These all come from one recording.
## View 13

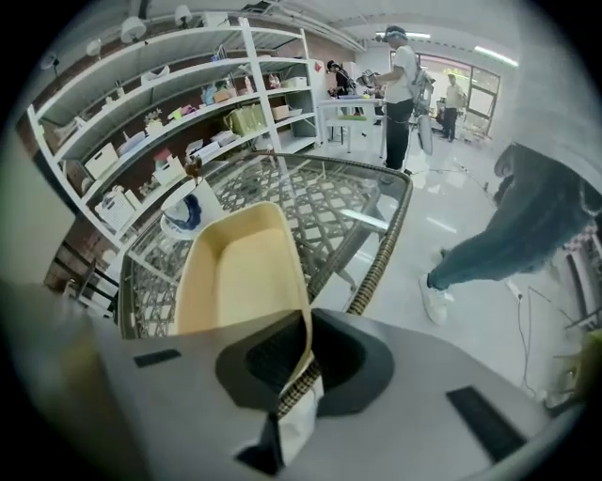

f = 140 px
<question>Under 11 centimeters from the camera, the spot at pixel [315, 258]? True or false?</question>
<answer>false</answer>
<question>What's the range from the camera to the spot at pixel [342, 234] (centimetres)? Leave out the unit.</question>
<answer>19.5</answer>
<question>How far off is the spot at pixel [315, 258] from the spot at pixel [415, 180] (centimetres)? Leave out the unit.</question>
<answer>173.9</answer>
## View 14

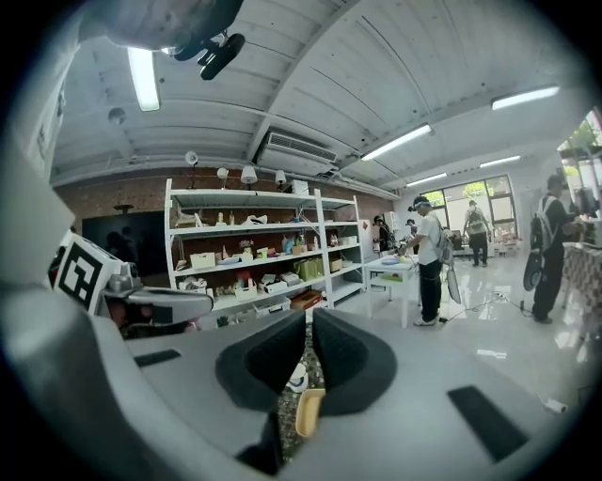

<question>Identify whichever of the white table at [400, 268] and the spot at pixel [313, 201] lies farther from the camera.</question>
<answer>spot at pixel [313, 201]</answer>
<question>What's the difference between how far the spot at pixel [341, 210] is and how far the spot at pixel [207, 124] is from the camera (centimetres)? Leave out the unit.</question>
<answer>191.7</answer>
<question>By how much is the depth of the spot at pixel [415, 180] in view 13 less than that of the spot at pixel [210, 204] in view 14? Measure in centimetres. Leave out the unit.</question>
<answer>38.7</answer>
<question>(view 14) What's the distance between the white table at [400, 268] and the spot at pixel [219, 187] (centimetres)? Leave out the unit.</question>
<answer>266.7</answer>
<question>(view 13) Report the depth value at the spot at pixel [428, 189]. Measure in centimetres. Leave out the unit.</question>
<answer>115.8</answer>
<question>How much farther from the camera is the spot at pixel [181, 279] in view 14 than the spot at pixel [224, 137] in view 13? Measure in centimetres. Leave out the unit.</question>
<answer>26.3</answer>
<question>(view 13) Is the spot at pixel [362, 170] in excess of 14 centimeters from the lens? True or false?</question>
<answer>true</answer>
